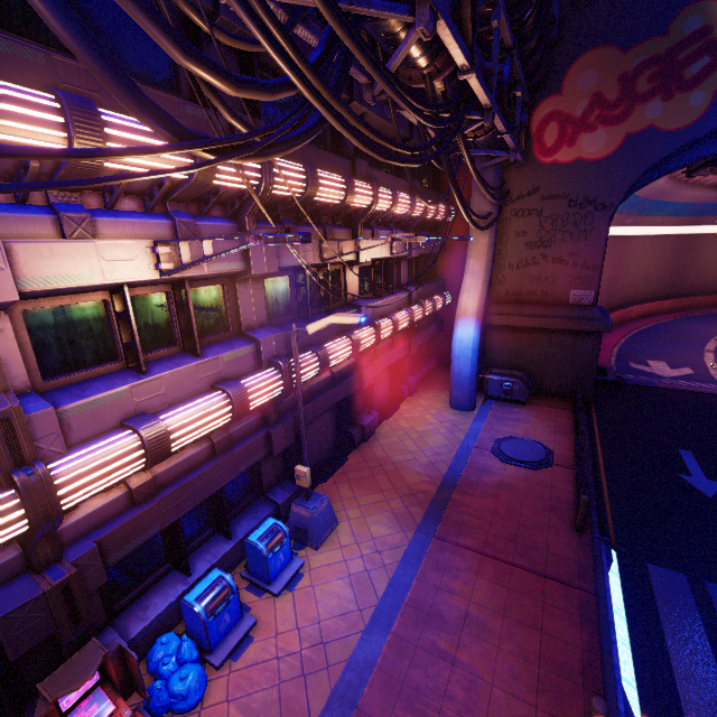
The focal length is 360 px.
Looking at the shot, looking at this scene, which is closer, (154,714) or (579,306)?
(154,714)

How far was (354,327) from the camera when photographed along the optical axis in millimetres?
12703

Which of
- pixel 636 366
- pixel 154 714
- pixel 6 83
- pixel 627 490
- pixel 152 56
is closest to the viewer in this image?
pixel 6 83

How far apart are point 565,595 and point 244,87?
1075 centimetres

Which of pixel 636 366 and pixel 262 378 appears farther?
pixel 636 366

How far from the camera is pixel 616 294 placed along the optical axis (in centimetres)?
3241

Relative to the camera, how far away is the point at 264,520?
31.6 feet

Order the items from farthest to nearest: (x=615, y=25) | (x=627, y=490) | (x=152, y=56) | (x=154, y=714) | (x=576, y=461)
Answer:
(x=615, y=25)
(x=576, y=461)
(x=627, y=490)
(x=152, y=56)
(x=154, y=714)

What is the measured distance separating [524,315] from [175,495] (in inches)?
645

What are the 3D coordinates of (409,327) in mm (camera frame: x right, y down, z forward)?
(2528, -1528, 17781)

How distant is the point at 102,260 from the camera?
5.53 m

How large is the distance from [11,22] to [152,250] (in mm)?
3221

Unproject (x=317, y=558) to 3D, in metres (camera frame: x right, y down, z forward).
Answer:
(-1.03, 5.04, 9.04)

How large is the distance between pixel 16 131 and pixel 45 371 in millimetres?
3342

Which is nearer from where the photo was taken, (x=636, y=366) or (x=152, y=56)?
(x=152, y=56)

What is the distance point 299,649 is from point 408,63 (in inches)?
461

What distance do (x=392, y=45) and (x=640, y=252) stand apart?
37.2m

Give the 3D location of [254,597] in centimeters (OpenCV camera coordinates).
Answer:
(-234, 539, 808)

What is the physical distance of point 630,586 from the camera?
27.0 ft

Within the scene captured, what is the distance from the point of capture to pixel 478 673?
6.51 m

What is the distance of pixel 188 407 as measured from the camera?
266 inches

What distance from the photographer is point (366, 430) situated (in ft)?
46.8

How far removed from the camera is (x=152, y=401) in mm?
6500
